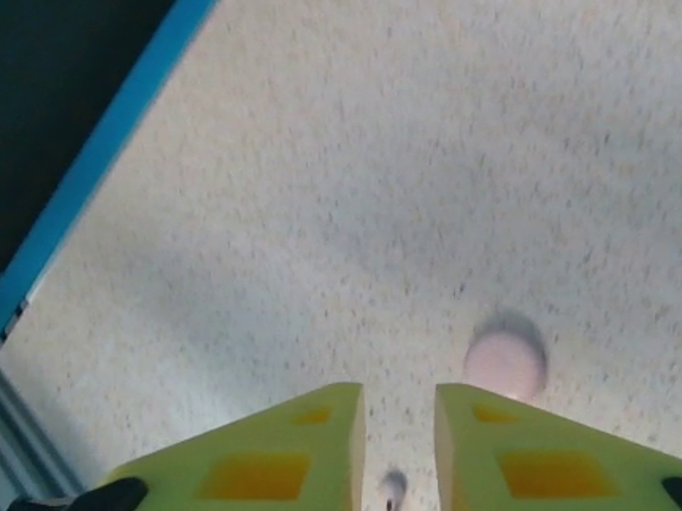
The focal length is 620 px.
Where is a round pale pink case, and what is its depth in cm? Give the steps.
Location: (505, 357)
Opposite edges: (467, 350), (544, 376)
Size in pixels = √((544 − 467)² + (376 − 350)²) = 81 px
Actual size ≈ 4.9 cm
Depth = focal length × actual size ÷ size in pixels = 620 × 4.9 ÷ 81 = 37.5 cm
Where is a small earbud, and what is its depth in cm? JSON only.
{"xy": [390, 499], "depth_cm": 39.9}
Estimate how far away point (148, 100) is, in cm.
65.9
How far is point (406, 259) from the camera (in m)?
0.455
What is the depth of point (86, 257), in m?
0.605
